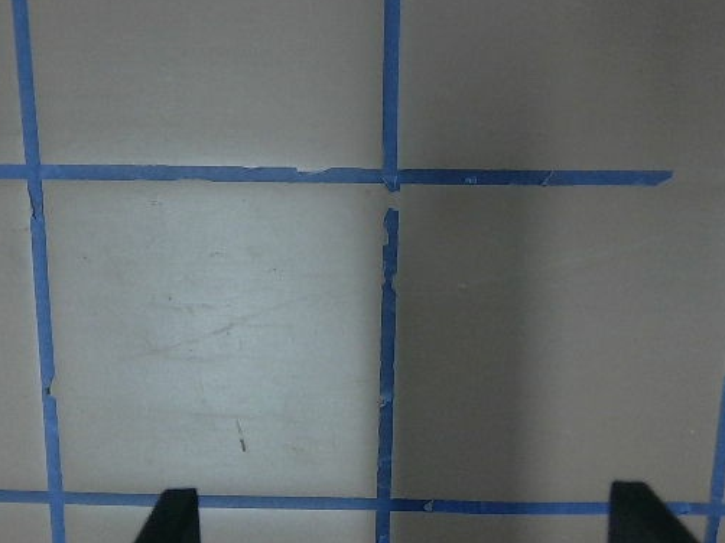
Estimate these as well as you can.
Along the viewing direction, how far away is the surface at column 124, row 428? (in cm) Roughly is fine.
roughly 48 cm
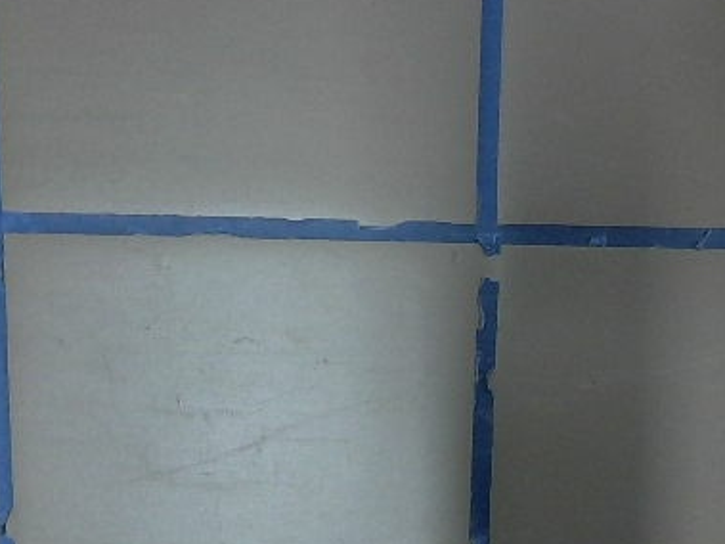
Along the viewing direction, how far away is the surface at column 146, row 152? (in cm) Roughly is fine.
roughly 43 cm
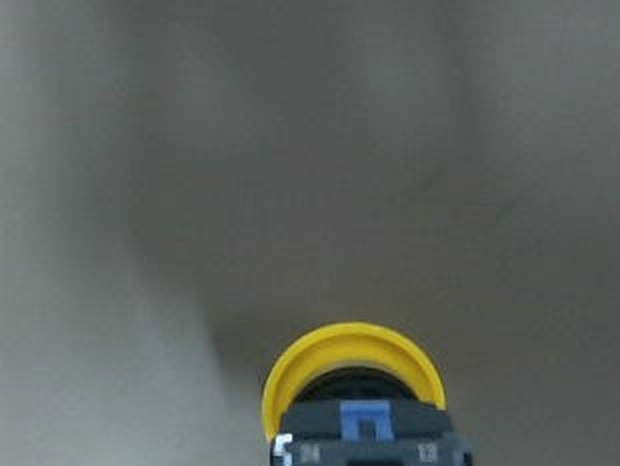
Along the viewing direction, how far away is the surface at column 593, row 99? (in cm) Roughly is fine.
roughly 19 cm
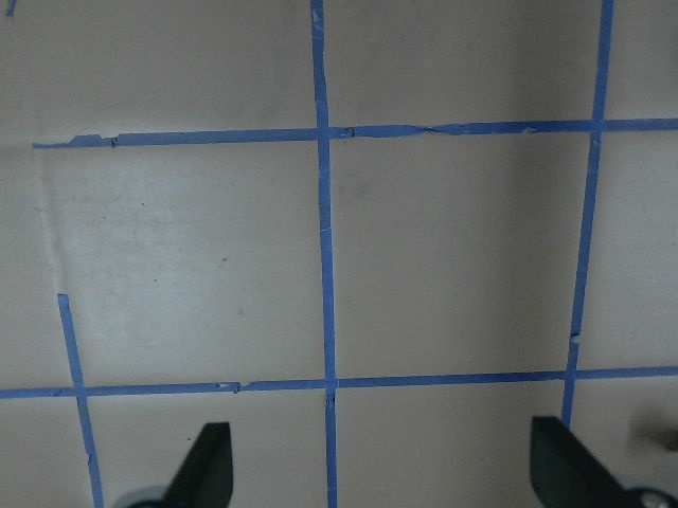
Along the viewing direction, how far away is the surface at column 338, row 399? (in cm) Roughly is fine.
roughly 49 cm
